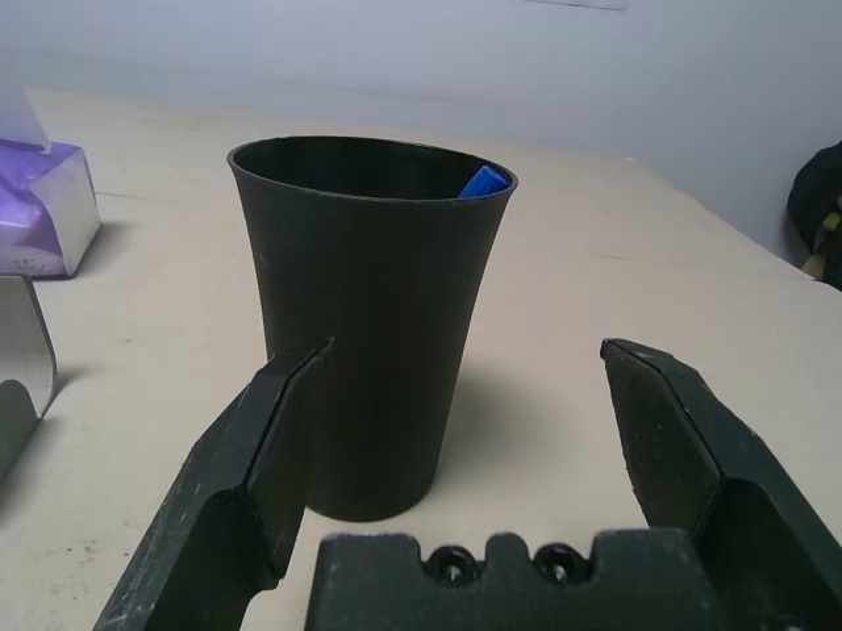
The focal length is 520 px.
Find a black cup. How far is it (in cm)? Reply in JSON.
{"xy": [370, 249], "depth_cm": 12.2}
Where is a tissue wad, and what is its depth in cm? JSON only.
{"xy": [48, 204], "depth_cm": 29.1}
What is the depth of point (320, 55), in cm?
120.0
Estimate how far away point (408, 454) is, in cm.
16.5
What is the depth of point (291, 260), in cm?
12.8
